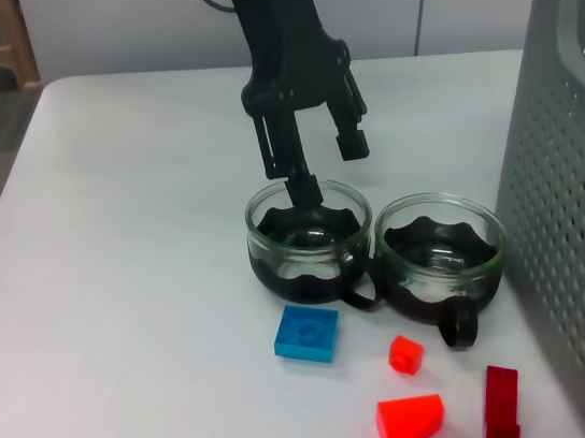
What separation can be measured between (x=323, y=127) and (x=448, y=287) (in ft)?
0.799

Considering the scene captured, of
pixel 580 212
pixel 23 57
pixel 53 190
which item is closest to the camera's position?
pixel 580 212

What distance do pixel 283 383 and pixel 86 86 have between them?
0.398m

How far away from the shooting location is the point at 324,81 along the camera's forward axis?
37.4 centimetres

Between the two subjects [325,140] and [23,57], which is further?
[23,57]

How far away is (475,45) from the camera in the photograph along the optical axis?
69.1 cm

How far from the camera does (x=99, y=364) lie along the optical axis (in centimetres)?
36.2

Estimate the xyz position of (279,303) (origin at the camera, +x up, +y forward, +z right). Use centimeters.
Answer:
(-5.1, 39.4, -0.8)

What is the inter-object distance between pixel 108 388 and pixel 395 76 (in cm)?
41.2

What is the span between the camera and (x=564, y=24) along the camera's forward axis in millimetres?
292

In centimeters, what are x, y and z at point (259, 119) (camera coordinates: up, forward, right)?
(5.7, 37.6, -1.9)

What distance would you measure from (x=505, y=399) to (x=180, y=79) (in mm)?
440

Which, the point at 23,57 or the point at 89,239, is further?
the point at 23,57

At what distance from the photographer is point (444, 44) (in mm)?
687

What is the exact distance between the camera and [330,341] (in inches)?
13.95

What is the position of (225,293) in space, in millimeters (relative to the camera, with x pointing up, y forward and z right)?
(-46, 402, -41)

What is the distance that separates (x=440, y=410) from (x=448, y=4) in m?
0.474

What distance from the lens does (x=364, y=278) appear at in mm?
403

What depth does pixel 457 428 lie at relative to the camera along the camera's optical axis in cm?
32.2

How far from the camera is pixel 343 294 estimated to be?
1.271ft

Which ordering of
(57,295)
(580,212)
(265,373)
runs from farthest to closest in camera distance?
(57,295) → (265,373) → (580,212)

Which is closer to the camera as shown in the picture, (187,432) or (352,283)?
(187,432)

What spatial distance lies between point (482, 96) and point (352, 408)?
36.5 cm
